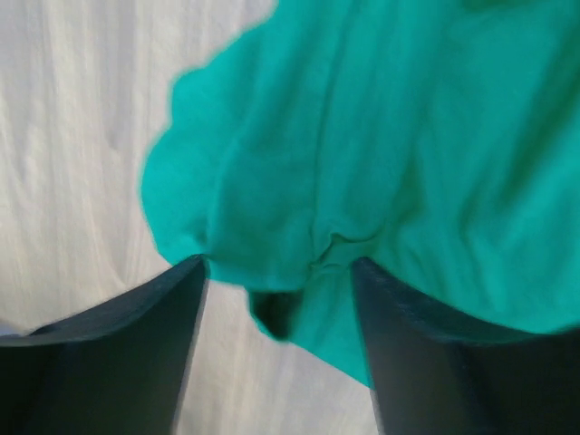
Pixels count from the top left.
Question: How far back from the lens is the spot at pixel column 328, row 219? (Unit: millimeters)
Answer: approximately 176 mm

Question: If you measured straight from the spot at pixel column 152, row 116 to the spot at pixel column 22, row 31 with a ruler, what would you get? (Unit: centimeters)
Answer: approximately 9 cm

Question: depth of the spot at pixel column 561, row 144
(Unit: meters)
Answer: approximately 0.14 m

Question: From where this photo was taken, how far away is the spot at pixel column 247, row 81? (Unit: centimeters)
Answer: approximately 16 cm

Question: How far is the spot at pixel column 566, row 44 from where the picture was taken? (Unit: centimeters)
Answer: approximately 13 cm

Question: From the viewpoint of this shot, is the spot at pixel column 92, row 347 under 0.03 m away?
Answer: no

